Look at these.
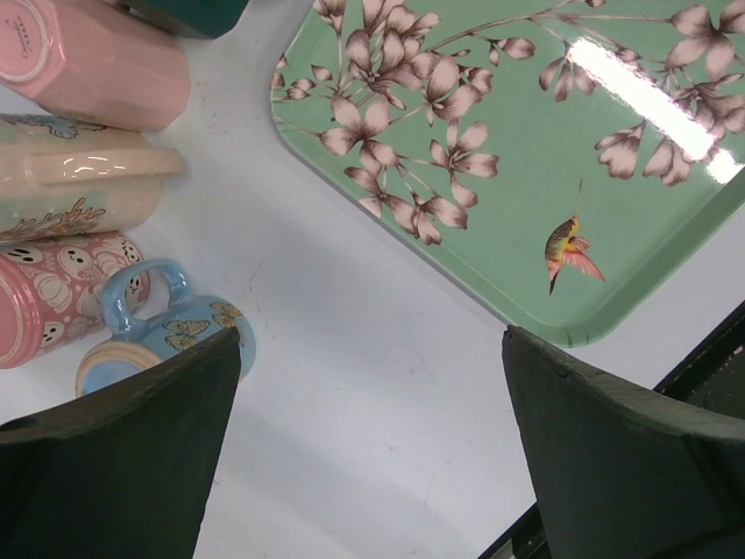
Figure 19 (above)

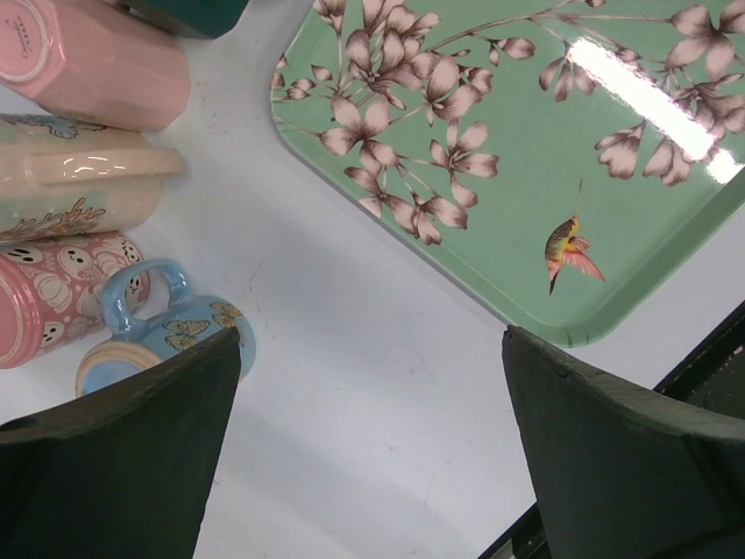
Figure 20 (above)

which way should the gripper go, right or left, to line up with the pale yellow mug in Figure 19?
left
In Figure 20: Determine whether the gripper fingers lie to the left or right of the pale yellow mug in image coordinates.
right
